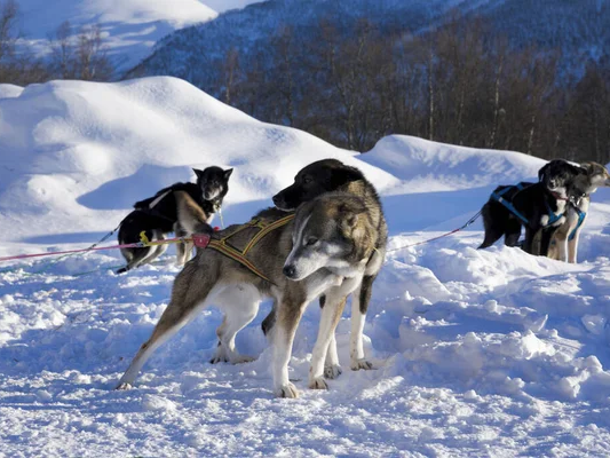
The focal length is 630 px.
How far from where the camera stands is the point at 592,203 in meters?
11.3

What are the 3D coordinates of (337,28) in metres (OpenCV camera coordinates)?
(1.67, -10.49, 32.74)

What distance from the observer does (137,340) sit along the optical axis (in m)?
4.36

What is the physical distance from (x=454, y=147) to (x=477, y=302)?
42.9 ft

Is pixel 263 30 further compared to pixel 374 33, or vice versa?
pixel 263 30

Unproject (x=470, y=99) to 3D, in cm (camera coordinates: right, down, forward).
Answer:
(791, -620, 2996)

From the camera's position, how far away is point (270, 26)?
7934cm

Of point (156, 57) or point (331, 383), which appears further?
point (156, 57)

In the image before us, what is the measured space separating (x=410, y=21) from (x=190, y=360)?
62952mm

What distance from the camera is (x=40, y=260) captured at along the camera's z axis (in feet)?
27.5

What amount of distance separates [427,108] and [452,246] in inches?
1003

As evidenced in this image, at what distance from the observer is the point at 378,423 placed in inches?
110

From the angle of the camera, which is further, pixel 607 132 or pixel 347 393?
pixel 607 132

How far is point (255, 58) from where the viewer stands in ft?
119

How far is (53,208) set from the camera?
12178mm

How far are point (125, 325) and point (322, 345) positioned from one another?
1.72 metres

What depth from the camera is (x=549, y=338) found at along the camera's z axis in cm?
370

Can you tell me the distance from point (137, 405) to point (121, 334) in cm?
140

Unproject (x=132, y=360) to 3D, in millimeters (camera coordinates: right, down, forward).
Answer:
(-1067, 809, 3857)

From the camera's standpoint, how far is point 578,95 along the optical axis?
34685 millimetres

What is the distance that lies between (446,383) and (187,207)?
6.15ft

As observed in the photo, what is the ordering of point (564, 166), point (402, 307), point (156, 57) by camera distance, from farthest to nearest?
1. point (156, 57)
2. point (564, 166)
3. point (402, 307)

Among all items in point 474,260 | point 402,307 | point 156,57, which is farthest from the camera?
point 156,57
